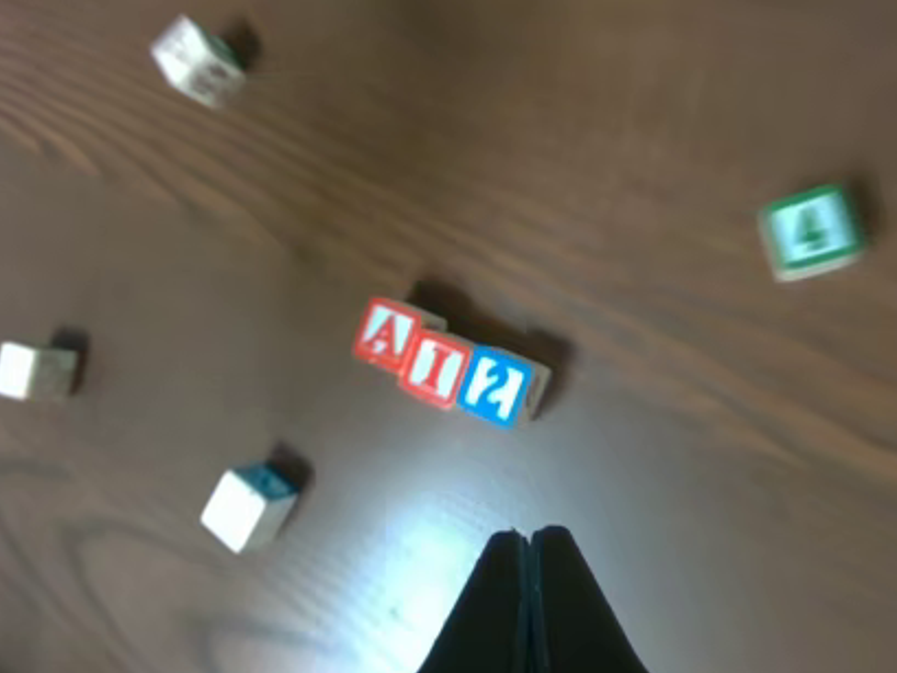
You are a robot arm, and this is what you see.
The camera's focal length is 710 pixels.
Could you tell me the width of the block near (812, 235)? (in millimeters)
Something like 36 mm.
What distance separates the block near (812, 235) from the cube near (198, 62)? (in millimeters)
They're about 335 mm apart.
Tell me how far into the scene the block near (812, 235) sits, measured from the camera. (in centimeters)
It's about 28.5 cm away.
